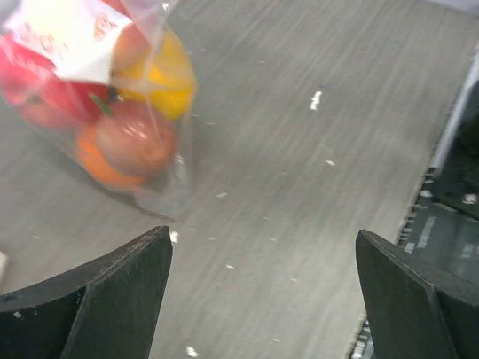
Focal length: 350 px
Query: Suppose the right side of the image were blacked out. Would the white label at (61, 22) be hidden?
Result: No
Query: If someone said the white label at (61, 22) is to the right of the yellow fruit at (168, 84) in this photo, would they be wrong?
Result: Yes
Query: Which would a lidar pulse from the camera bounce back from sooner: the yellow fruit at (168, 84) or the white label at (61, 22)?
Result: The white label
